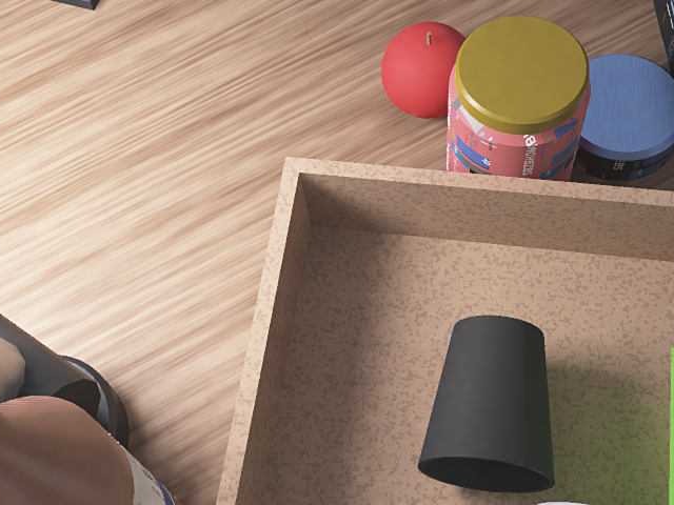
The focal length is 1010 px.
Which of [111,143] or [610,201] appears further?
[111,143]

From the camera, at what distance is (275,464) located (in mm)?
615

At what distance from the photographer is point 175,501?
56.6 cm

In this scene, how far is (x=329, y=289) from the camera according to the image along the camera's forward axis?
2.174 feet

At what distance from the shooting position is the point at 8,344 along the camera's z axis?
1.722 ft

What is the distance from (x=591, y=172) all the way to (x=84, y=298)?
1.148 feet

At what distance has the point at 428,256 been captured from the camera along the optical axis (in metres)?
0.667

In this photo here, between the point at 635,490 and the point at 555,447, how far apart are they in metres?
0.051

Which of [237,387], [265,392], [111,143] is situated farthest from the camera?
[111,143]

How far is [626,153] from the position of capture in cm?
65.3

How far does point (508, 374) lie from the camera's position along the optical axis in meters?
0.557

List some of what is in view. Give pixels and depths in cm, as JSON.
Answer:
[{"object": "jar", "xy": [517, 100], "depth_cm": 56.7}, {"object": "cup", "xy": [492, 409], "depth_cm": 54.5}, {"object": "can", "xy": [630, 118], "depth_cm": 66.4}]

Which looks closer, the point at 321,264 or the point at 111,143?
the point at 321,264

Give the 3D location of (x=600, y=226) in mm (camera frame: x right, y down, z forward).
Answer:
(162, -16, 624)

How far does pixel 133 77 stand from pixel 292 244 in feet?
0.727

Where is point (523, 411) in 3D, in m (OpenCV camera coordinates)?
(0.101, 0.086, 0.548)

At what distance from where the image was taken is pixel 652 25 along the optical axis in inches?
28.99

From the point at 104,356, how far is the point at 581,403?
304mm
